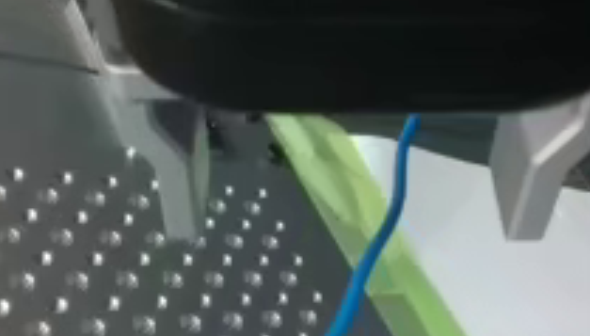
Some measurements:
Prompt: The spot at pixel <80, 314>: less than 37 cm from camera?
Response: Yes

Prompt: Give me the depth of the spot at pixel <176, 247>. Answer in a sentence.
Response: The camera is 33.9 cm from the spot at pixel <176, 247>.

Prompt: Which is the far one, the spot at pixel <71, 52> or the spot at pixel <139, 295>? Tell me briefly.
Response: Probably the spot at pixel <71, 52>.

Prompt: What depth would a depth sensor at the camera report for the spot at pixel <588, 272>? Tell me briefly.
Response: Close to 54.5 cm.

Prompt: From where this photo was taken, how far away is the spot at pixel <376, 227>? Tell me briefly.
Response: Approximately 43.0 cm.

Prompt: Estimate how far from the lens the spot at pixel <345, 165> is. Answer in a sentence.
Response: That's 45.4 cm.

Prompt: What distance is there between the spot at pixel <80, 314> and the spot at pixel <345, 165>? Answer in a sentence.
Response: It's about 19.9 cm.

